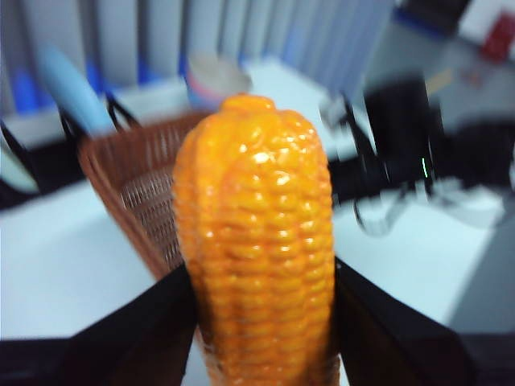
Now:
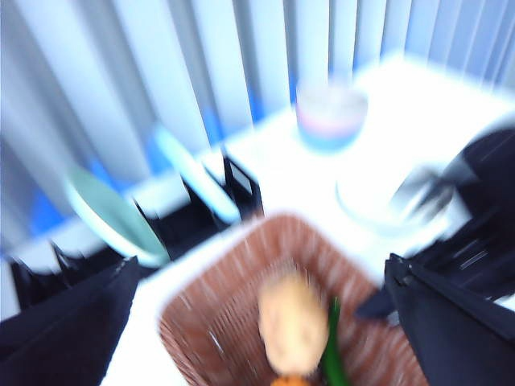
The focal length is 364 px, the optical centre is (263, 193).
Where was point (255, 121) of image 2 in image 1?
[139, 83]
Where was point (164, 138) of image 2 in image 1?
[54, 58]
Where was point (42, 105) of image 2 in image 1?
out of view
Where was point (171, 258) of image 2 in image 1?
[42, 192]
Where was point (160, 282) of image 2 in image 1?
[23, 216]
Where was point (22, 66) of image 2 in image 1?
out of view
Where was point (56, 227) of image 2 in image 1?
out of view
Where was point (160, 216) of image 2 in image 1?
[28, 149]
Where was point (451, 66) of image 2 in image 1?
[314, 80]
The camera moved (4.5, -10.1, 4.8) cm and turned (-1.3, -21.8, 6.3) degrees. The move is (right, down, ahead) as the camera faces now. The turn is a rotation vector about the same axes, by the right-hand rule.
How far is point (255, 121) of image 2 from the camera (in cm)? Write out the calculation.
In image 1: (139, 83)
Lens distortion: small
Without the rotation = (139, 83) rotated by (1.3, 21.8, -6.3) degrees = (270, 87)
Shift in y = 87 - 121 = -34 px
Pixels from centre = 87 - 193 = -106 px
Depth = (focal length · move down - pixels from centre · move ahead) / shift = (364 · (-10.1) - (-106) · 4.8) / (-34) = (-3676.4 - (-508.8)) / (-34) = -3167.6 / (-34) = 93.2 cm
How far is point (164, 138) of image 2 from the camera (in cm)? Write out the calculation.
In image 1: (54, 58)
Lens distortion: small
Without the rotation = (54, 58) rotated by (1.3, 21.8, -6.3) degrees = (199, 81)
Shift in y = 81 - 138 = -57 px
Pixels from centre = 81 - 193 = -112 px
Depth = (focal length · move down - pixels from centre · move ahead) / shift = (364 · (-10.1) - (-112) · 4.8) / (-57) = (-3676.4 - (-537.6)) / (-57) = -3138.8 / (-57) = 55.1 cm
